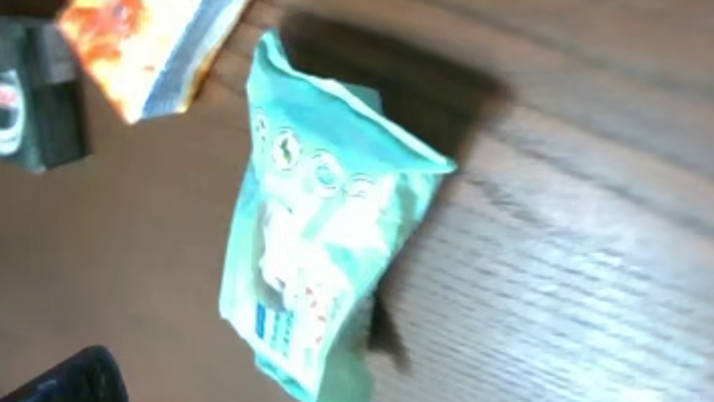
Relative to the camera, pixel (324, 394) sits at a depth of 226mm.
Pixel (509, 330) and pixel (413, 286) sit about 37mm from each other.
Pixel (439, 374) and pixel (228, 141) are 118mm apart.
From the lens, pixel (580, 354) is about 199mm away.
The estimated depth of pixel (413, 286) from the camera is 229mm.
